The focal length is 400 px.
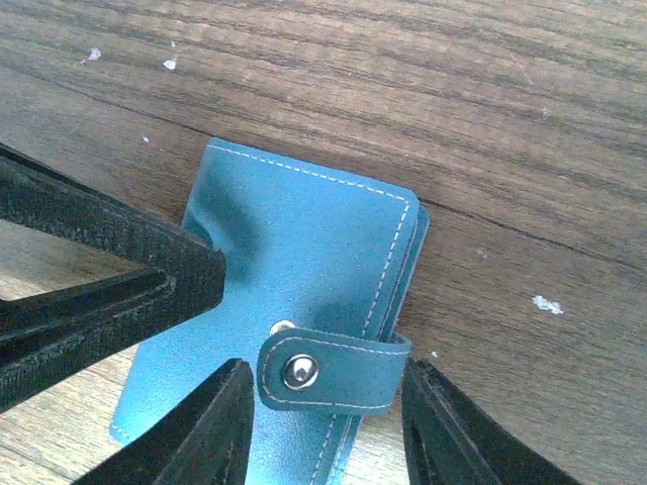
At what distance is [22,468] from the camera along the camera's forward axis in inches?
5.82

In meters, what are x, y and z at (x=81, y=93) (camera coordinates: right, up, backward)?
(-0.095, 0.059, -0.154)

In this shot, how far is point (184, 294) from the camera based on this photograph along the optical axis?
102 millimetres

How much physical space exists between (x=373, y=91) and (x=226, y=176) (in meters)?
0.06

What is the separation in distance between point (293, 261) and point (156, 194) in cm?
6.6

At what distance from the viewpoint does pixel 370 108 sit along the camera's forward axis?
13.8 cm

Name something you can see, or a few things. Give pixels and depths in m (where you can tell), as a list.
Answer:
- bare metal stud (278, 325)
- card holder (303, 243): 0.117 m

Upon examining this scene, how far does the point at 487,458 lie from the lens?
5.5 centimetres

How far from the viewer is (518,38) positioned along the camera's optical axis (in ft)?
0.43

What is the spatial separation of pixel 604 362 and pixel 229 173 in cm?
13.2

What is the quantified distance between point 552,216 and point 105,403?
17.0cm

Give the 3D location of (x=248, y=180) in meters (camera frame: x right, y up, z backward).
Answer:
(-0.023, 0.020, -0.125)

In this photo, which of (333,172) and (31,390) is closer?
(31,390)

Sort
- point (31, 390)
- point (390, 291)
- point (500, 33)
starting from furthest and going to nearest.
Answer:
point (500, 33), point (390, 291), point (31, 390)

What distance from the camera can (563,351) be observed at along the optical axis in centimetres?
12.4

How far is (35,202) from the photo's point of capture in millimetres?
75

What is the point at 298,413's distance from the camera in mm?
113
